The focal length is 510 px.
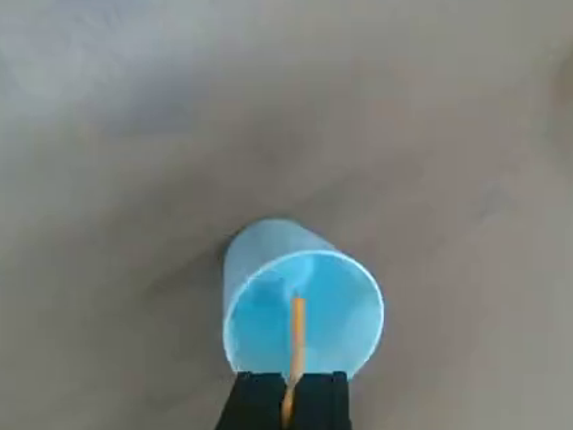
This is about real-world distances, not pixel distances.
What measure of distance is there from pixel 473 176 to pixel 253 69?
0.505 feet

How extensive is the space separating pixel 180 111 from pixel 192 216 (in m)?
0.057

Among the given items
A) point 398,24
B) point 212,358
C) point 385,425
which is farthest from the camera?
point 385,425

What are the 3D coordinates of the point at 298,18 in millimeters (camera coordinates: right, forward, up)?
(7, 271, 103)

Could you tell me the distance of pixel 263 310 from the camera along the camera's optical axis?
0.964 feet

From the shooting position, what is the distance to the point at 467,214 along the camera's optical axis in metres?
0.326

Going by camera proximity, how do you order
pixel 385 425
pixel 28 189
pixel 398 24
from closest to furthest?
pixel 28 189, pixel 398 24, pixel 385 425

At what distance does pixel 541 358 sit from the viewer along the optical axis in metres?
0.375

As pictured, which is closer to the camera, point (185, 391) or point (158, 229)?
point (158, 229)

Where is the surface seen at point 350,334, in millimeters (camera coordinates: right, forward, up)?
(32, 251, -61)

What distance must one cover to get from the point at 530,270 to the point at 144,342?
266 millimetres

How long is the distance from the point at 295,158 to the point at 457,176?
10.7 centimetres

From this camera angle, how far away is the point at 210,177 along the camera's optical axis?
0.282 meters

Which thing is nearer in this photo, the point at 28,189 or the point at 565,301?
the point at 28,189

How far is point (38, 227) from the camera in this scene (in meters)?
0.269

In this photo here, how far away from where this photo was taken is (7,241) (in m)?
0.267

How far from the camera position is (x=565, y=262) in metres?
0.356

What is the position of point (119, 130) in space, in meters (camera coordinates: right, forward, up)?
(-0.084, 0.266, 0.042)

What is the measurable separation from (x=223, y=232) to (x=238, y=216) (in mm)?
12

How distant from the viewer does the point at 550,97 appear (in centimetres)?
31.7

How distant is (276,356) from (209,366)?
6.8 cm

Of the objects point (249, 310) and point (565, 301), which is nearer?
point (249, 310)

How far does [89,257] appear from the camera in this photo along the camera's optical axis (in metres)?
0.279
